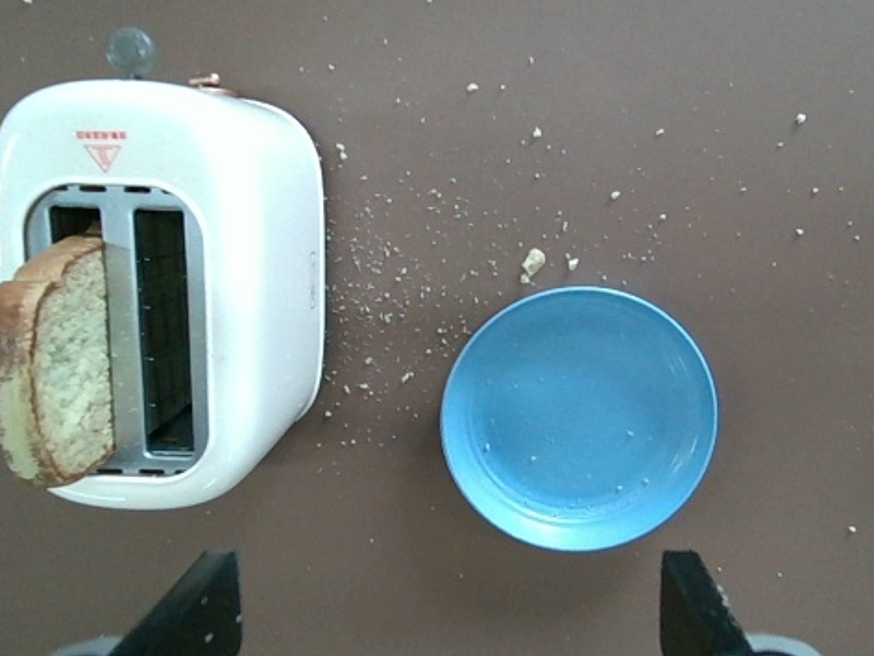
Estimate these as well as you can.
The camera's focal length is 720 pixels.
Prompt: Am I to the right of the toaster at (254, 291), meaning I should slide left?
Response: Yes.

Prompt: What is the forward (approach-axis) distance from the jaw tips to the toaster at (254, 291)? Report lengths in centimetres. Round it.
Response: 21 centimeters.

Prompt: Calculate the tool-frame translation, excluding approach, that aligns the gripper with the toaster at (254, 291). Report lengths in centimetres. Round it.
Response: 12 centimeters left, then 5 centimeters up.

